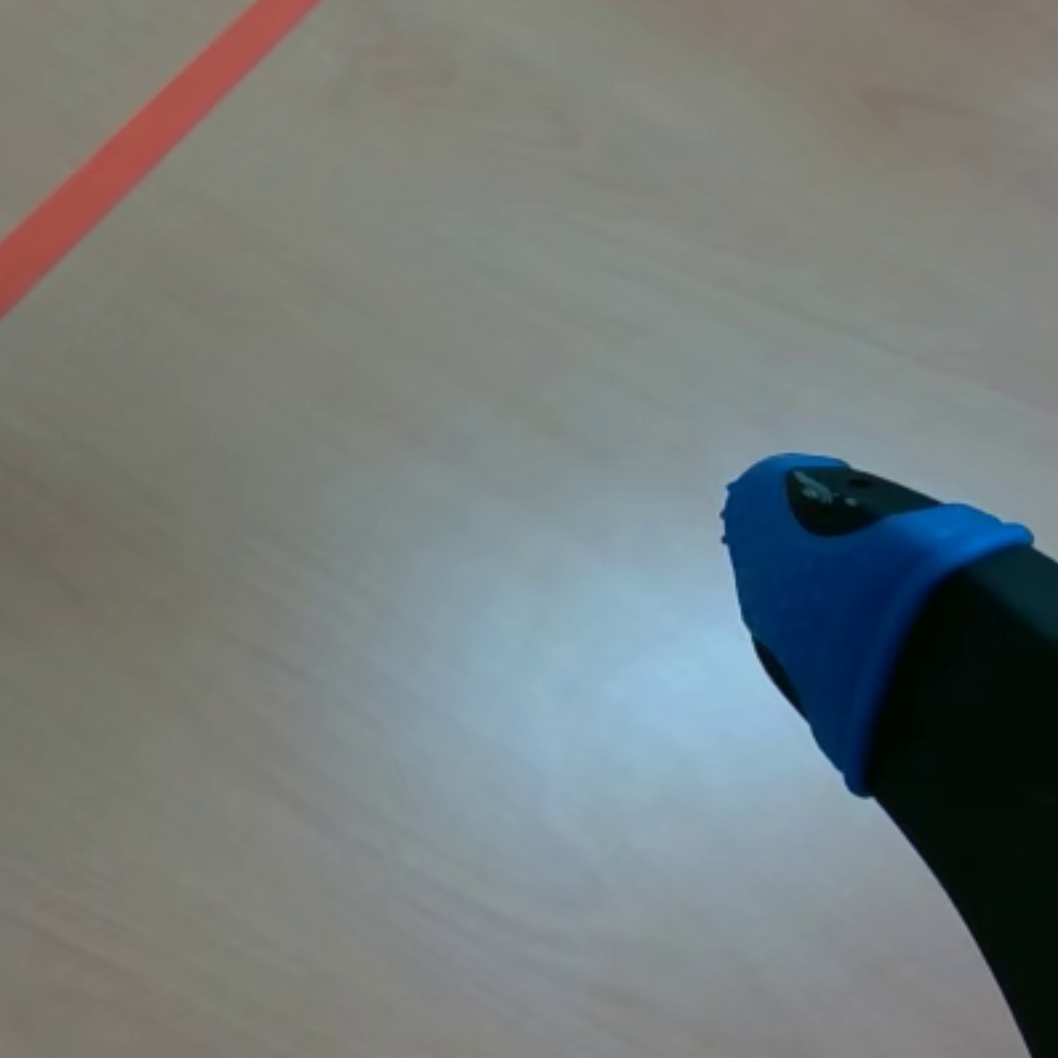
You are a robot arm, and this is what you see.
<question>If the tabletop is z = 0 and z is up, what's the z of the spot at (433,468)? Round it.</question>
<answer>0 cm</answer>
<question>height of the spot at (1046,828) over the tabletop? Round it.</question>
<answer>22 cm</answer>
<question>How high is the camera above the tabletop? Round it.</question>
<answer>29 cm</answer>
